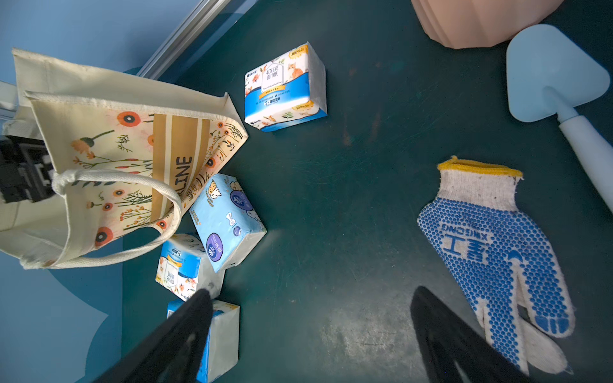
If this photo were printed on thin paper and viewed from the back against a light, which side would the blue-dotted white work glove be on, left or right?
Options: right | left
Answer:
left
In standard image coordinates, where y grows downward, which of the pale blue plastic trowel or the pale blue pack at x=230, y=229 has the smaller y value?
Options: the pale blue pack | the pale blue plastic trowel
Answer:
the pale blue plastic trowel
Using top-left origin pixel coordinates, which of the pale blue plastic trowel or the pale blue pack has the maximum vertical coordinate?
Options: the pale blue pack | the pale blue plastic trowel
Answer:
the pale blue pack
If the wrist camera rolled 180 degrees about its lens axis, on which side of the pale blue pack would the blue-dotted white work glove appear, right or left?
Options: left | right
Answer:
left
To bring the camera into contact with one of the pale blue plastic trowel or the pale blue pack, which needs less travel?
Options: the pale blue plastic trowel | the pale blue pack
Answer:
the pale blue plastic trowel
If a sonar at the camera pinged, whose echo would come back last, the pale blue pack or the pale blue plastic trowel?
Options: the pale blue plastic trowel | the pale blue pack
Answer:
the pale blue pack
